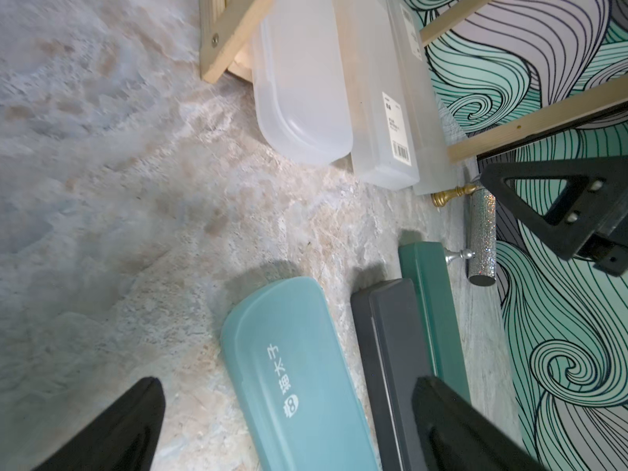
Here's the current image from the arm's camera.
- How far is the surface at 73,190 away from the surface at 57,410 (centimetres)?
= 8
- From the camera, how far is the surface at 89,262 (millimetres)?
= 102
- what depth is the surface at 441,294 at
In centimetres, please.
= 31
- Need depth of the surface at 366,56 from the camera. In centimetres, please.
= 23
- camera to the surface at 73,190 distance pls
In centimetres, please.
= 10
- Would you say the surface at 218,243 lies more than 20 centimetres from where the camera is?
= No
